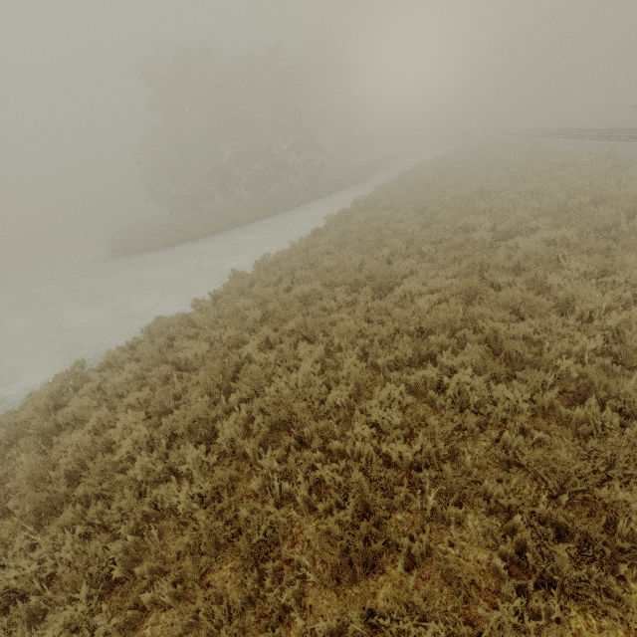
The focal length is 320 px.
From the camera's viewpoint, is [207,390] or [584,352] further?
[207,390]

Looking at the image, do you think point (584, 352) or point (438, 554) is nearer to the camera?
point (438, 554)

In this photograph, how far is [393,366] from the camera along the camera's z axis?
6.08m

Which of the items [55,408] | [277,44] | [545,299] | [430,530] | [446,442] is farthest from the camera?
[277,44]

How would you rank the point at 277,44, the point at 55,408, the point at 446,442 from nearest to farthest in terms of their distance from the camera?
the point at 446,442 → the point at 55,408 → the point at 277,44

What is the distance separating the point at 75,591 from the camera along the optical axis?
141 inches

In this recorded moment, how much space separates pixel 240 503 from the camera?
438 centimetres

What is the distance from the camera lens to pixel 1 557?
13.9 feet

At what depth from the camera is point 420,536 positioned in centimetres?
338

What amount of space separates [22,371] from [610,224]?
757 inches

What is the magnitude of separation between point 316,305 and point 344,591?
673 centimetres

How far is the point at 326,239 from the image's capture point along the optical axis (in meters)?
14.3

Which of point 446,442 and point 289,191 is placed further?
point 289,191

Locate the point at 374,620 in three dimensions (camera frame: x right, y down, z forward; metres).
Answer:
(0.50, 2.69, 2.83)

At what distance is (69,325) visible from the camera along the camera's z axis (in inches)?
585

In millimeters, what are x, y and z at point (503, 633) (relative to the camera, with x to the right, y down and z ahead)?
(1541, 2629, 2658)

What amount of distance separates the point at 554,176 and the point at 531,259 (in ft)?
37.2

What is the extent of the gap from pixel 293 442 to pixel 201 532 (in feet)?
5.34

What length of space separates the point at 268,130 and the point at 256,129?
3.37 meters

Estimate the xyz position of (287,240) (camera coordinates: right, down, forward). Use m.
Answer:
(-1.90, -4.73, 19.30)

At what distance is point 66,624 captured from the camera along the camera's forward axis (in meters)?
3.18
